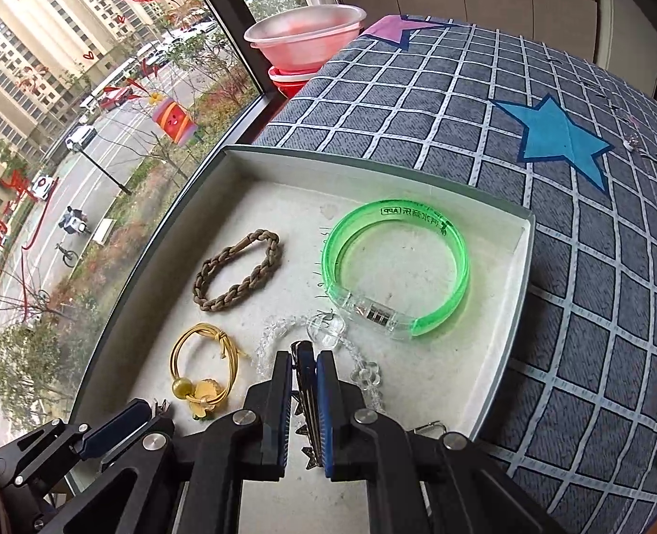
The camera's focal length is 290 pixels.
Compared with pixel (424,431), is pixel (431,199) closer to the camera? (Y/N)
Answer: N
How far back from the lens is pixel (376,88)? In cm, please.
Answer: Around 25 centimeters
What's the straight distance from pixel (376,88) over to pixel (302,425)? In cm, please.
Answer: Around 29 centimeters
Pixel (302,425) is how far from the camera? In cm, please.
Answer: Around 13 centimeters
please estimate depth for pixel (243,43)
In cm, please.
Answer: Around 81 centimeters
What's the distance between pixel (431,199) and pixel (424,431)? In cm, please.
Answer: Around 12 centimeters
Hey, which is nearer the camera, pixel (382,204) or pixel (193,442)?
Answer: Pixel (193,442)
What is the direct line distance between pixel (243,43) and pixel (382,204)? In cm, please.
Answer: Around 109 centimeters
